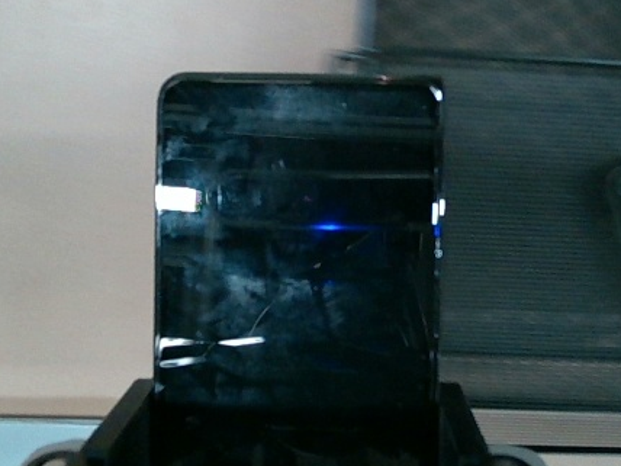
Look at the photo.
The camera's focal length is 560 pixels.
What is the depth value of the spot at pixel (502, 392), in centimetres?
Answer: Roughly 32.8 cm.
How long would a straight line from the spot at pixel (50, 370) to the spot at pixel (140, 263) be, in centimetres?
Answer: Roughly 11.9 cm.
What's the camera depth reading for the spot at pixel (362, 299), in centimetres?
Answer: Roughly 14.6 cm.
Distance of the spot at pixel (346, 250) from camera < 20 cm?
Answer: Yes.
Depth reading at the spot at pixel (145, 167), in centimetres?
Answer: Roughly 41.1 cm.
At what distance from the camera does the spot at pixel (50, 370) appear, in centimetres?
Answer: Roughly 45.9 cm.
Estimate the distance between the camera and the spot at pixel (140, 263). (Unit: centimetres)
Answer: Roughly 43.2 cm.
